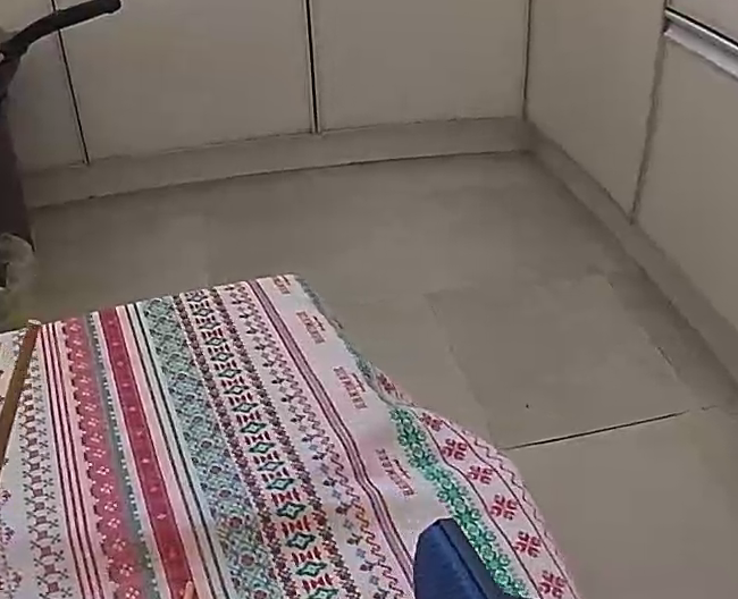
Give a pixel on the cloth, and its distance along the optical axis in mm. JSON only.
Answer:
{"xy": [271, 515], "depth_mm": 364}

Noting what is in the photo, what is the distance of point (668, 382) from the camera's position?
85.8 cm

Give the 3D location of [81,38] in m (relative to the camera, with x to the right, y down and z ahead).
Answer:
(-0.437, -0.430, 0.997)

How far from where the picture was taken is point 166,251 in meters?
1.07

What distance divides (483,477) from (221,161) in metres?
0.93

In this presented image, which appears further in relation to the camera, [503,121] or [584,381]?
[503,121]

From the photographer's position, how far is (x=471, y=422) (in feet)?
2.61

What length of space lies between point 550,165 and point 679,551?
31.77 inches

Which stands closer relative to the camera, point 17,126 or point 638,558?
point 638,558

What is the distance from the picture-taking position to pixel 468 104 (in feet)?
4.13

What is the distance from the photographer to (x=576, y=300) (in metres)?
0.99

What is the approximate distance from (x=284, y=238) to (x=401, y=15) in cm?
43.5

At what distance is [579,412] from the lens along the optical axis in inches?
32.08

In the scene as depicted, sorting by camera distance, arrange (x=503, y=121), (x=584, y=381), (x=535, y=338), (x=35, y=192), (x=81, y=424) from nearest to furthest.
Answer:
(x=81, y=424) → (x=584, y=381) → (x=535, y=338) → (x=35, y=192) → (x=503, y=121)

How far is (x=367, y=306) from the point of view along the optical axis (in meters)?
0.97

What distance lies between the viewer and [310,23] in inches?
43.00

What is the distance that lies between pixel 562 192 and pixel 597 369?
1.549 ft

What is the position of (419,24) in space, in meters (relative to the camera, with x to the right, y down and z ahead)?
(0.104, -0.468, 1.139)
